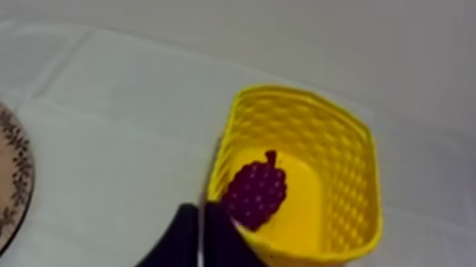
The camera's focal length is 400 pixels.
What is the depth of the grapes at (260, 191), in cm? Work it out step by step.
True size ~ 6.2 cm
Endpoints: (239, 170), (278, 209)
Size in pixels = sqrt((278 - 239)**2 + (209 - 170)**2) = 55 px
Distance = focal length * true size / size in pixels = 400 * 6.2 / 55 = 45.1 cm
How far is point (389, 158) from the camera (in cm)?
57.7
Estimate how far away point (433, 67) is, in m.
0.59
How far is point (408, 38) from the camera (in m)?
0.57
